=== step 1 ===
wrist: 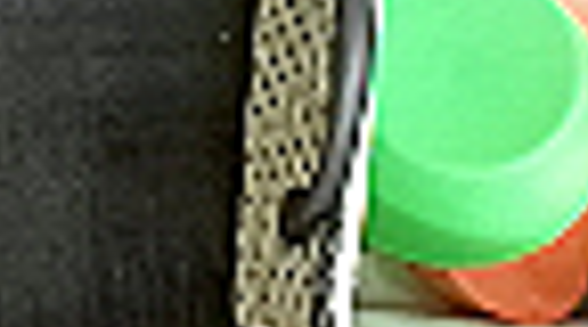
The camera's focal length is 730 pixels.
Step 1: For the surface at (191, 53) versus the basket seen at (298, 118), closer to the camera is the basket seen at (298, 118).
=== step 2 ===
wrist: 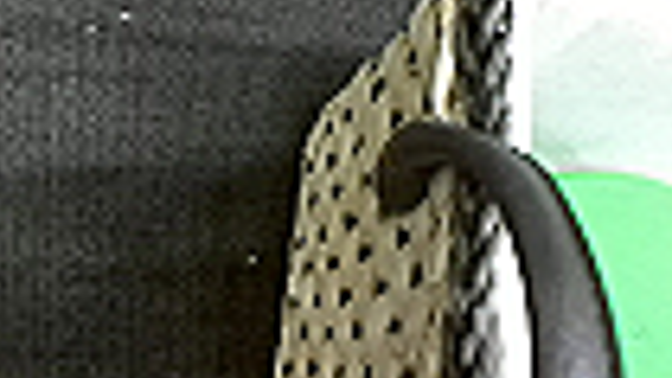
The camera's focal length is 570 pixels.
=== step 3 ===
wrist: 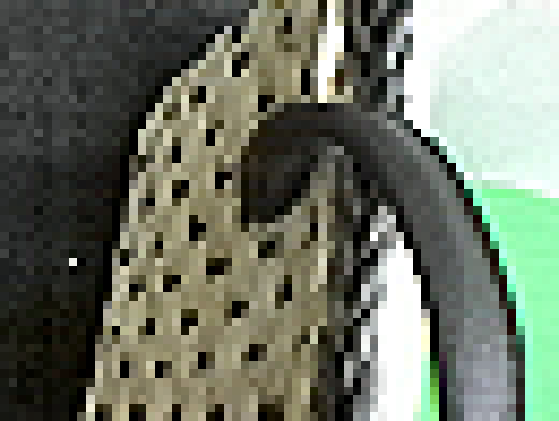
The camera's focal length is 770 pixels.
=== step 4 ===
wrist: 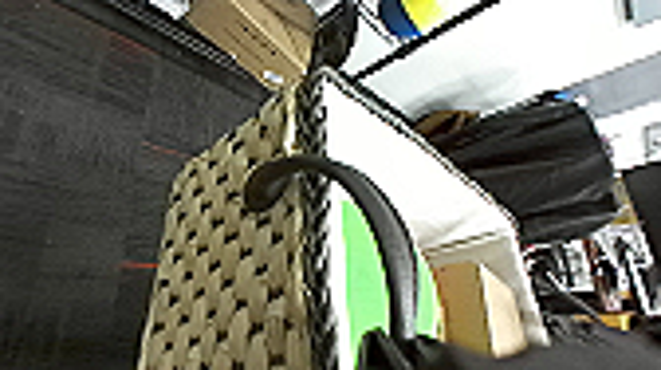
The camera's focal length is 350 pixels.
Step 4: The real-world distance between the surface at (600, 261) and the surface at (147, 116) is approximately 194.6 cm.
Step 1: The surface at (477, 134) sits 39.3 cm from the camera.
